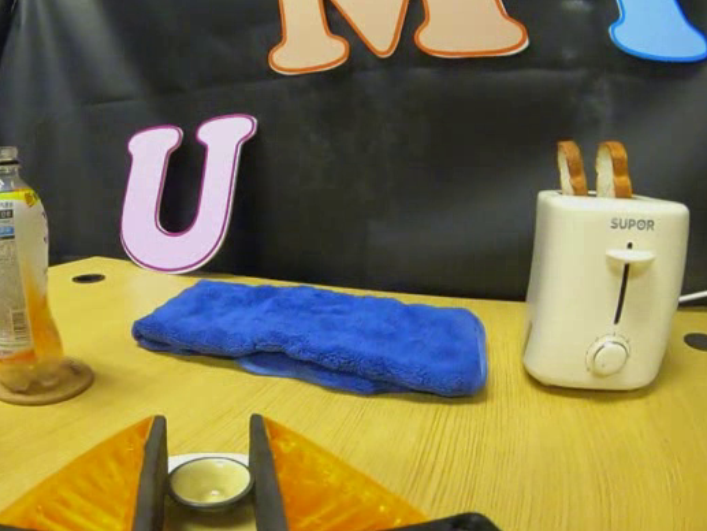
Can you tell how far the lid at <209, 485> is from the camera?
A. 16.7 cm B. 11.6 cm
B
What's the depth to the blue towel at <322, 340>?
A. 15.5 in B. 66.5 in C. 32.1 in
A
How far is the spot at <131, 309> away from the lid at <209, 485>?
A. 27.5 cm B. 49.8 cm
B
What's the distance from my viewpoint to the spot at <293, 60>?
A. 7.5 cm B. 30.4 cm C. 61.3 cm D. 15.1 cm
C
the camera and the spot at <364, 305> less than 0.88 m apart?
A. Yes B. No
A
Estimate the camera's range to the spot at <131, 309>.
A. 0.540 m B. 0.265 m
A
